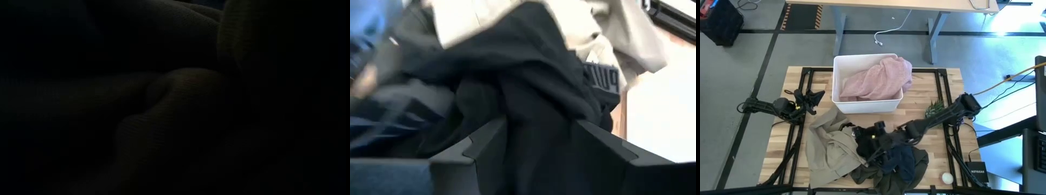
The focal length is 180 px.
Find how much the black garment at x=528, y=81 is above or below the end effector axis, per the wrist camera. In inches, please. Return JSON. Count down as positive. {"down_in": -1.0}
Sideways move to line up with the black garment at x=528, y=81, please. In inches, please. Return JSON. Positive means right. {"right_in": -0.3}
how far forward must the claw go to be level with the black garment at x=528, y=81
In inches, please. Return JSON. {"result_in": 0.5}
